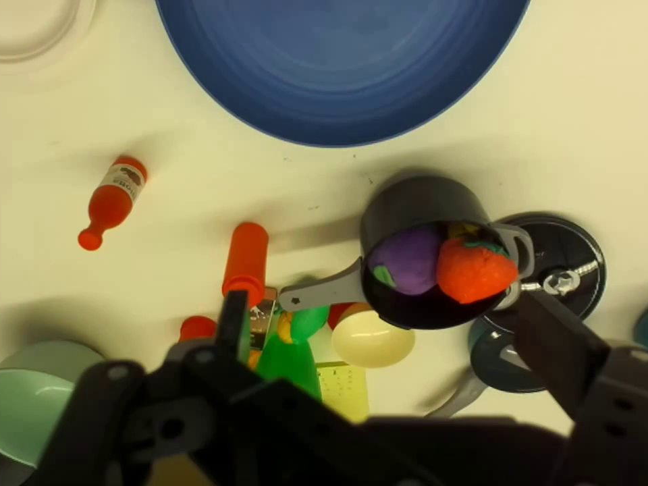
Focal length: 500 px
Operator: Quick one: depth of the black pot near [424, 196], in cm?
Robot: 39.4
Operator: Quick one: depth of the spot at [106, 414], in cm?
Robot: 9.2
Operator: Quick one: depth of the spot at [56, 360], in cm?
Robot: 49.4
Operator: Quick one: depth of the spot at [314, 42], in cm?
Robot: 37.6
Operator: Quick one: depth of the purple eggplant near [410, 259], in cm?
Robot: 39.2
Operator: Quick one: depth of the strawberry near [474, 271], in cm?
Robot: 36.7
